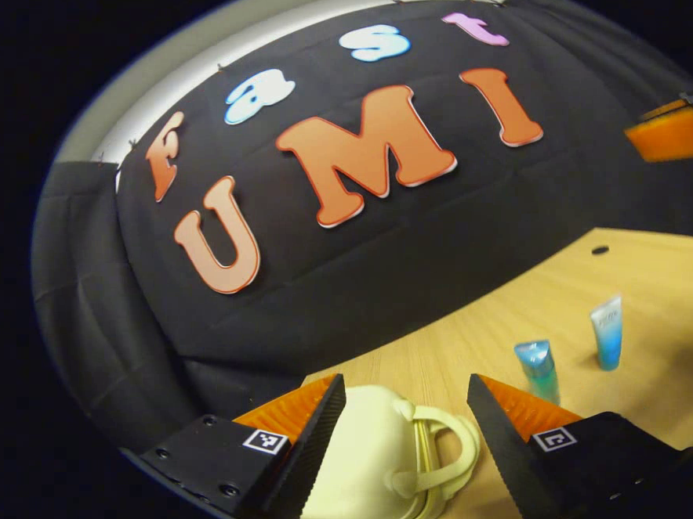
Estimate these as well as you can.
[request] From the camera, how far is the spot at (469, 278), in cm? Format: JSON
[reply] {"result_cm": 62.2}
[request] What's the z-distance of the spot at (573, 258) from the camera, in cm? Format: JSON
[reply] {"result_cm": 49.4}
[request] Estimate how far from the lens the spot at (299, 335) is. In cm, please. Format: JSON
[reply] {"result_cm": 73.7}
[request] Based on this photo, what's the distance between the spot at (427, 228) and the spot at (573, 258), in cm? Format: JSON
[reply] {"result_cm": 45.1}
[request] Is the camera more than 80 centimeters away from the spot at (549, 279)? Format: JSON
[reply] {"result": false}
